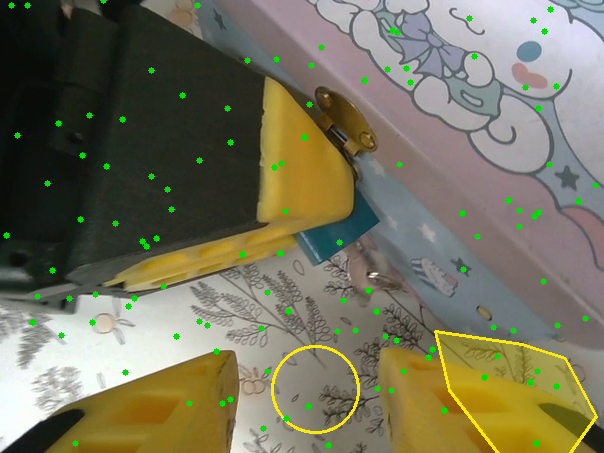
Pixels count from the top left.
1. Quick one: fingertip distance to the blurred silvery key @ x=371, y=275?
6.9 cm
